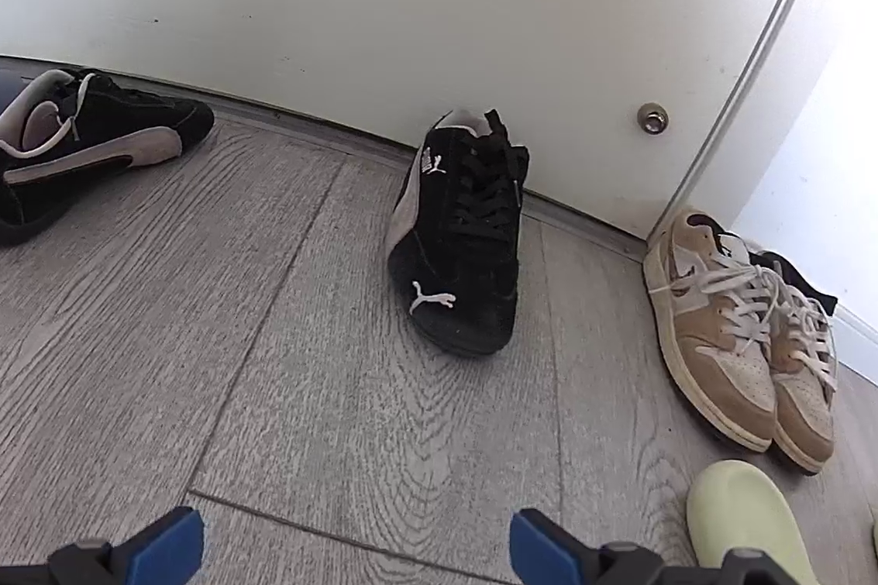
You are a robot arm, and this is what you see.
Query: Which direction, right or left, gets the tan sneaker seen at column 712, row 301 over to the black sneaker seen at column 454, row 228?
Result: left
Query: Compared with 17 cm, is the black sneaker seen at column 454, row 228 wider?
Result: Nope
